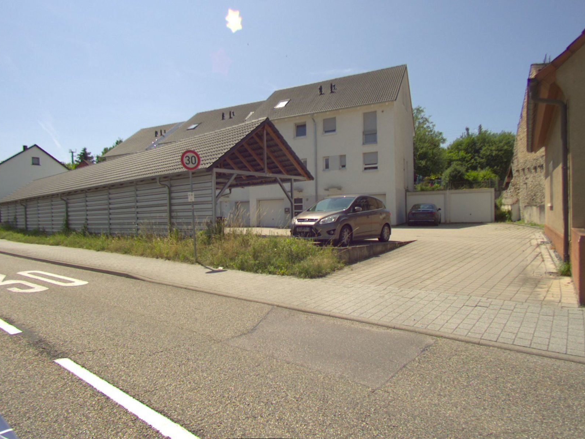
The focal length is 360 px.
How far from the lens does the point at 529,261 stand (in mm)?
9415

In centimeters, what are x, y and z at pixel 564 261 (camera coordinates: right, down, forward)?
(611, 92, 875)

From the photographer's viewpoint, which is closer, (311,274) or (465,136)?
(311,274)

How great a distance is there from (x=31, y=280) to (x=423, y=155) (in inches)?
1831

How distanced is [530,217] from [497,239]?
1169 centimetres

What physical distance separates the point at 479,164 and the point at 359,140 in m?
61.5

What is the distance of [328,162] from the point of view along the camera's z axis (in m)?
27.0

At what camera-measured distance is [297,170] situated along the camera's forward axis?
16.9m

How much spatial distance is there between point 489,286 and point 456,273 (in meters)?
1.20

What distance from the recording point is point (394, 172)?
25062 mm

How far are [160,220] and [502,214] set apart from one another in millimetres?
24559

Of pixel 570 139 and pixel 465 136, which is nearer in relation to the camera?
pixel 570 139

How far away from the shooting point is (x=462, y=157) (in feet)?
260

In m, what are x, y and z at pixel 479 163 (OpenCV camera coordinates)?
(38.27, -11.16, 78.23)

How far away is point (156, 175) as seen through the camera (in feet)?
45.4

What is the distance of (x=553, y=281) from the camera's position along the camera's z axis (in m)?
7.09

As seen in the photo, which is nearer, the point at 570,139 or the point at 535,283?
the point at 535,283

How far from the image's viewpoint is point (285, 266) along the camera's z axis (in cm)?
883

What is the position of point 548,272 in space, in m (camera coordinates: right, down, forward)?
(5.30, 1.07, 8.03)

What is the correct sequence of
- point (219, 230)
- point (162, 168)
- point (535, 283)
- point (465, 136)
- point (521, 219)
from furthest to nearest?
point (465, 136)
point (521, 219)
point (162, 168)
point (219, 230)
point (535, 283)

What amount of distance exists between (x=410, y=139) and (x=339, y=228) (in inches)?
1027

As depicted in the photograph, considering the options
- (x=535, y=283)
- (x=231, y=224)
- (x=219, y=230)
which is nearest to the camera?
(x=535, y=283)

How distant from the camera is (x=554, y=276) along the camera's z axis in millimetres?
7527
